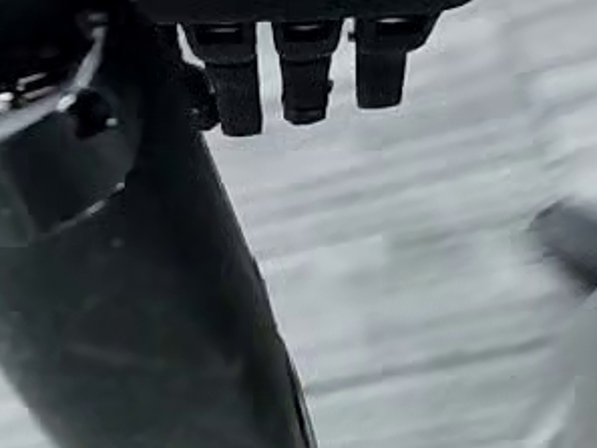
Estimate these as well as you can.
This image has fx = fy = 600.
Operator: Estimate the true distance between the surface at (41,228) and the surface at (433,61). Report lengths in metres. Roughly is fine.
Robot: Approx. 0.58 m.
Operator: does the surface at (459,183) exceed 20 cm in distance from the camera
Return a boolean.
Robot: True
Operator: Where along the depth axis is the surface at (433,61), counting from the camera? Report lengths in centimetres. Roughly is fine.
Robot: Approx. 60 cm.
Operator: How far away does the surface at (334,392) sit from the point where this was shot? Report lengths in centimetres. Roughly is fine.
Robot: Approx. 58 cm.
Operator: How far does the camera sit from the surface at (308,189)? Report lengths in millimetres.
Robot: Approx. 595 mm.
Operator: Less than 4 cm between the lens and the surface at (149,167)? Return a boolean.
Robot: False
